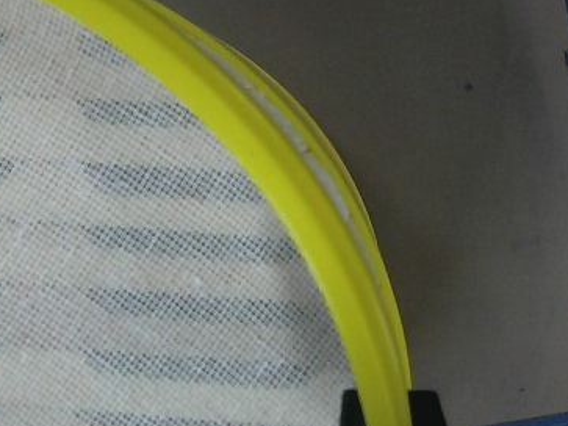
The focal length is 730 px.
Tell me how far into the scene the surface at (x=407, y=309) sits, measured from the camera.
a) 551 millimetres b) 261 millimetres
b)
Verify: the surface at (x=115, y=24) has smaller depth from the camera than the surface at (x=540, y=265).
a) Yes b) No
a)
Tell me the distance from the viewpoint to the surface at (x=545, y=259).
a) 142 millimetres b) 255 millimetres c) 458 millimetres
b)
